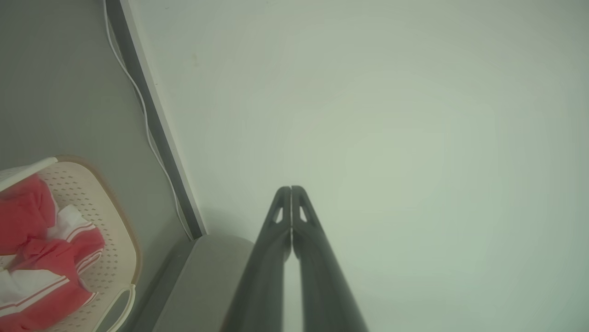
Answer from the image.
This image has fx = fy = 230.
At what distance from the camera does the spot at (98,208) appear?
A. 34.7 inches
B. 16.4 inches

B

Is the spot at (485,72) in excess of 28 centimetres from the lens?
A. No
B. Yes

B

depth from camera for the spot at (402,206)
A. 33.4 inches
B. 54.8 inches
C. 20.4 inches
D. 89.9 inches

A

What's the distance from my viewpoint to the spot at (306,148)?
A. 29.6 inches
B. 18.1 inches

A

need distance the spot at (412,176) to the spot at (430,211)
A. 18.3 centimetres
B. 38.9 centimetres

A

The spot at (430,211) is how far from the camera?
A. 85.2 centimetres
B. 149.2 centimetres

A

